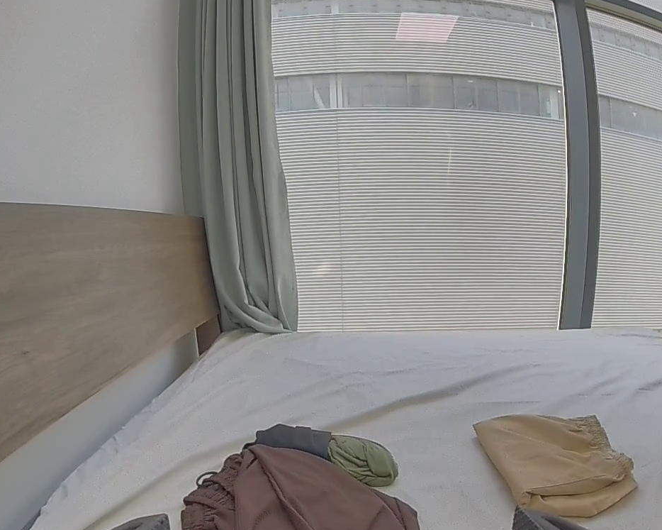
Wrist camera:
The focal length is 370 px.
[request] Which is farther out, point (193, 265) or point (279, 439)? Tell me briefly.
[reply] Point (193, 265) is farther.
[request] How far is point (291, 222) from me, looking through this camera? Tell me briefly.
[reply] 155 cm, roughly.
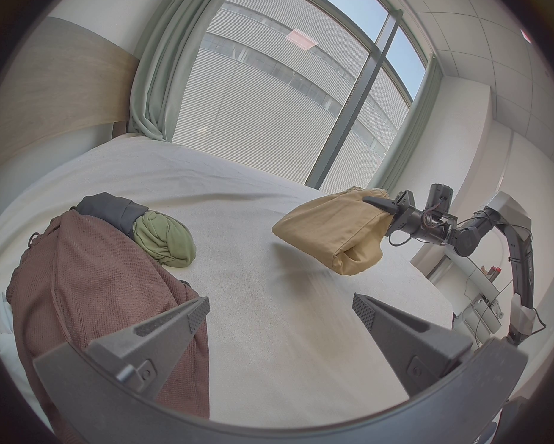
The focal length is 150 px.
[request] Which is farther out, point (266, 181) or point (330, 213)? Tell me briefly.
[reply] Point (266, 181) is farther.
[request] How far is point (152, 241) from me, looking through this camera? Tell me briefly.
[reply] 22 cm, roughly.
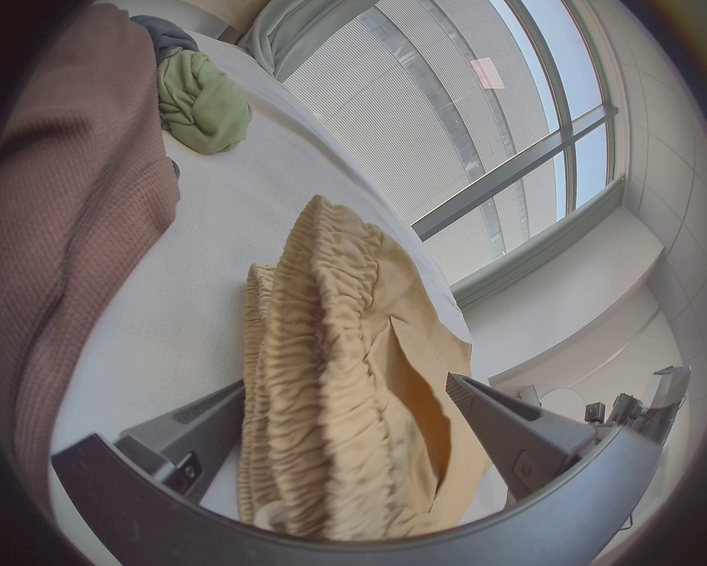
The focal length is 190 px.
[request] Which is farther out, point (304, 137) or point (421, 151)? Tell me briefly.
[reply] Point (421, 151) is farther.
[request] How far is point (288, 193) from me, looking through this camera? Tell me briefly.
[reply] 17 cm, roughly.
